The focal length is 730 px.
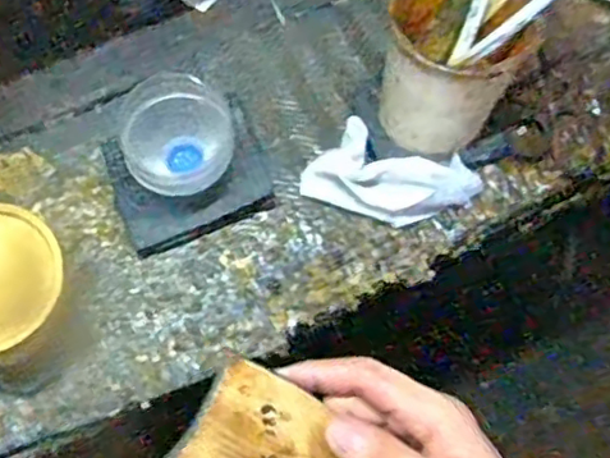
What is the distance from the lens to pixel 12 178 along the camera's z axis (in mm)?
544

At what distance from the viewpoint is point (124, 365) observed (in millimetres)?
496

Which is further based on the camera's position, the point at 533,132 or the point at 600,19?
the point at 600,19

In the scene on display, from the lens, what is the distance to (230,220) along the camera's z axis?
54.5 cm

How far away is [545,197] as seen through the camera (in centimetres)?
57.3

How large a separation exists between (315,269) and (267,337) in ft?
0.198

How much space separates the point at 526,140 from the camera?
57.8 cm

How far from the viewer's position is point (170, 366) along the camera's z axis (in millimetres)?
504

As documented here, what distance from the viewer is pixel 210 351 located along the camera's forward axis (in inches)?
20.02

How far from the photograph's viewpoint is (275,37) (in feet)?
2.005

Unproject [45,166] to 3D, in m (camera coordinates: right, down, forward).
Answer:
(-0.202, -0.049, 0.551)

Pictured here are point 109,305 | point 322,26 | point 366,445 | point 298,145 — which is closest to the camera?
point 366,445

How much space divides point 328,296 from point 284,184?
92 mm

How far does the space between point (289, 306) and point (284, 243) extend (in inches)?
1.90

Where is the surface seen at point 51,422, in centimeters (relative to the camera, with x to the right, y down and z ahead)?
(-17.4, 13.4, 47.8)

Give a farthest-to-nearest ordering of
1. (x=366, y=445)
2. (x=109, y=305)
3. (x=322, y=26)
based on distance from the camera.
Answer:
(x=322, y=26) → (x=109, y=305) → (x=366, y=445)

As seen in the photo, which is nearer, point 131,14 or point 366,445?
point 366,445

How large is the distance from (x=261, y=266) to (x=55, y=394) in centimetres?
17.2

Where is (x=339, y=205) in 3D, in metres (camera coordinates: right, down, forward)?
(0.025, -0.017, 0.543)

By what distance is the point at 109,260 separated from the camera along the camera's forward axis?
0.530 m

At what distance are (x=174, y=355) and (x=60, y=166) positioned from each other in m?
0.176

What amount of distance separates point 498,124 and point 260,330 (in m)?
0.238
